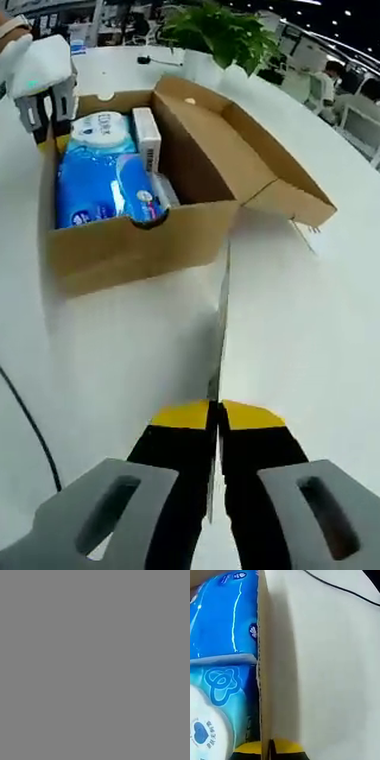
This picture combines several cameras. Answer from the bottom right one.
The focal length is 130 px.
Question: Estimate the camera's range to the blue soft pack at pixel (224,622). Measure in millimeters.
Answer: I'd estimate 97 mm.

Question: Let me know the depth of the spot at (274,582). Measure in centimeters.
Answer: Around 19.9 cm.

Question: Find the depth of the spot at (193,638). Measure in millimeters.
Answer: Looks like 94 mm.

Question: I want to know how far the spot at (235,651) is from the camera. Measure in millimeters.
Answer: Approximately 91 mm.

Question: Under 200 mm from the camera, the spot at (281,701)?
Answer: Yes.

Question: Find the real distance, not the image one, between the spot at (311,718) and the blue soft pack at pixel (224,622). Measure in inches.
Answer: Close to 5.0 in.

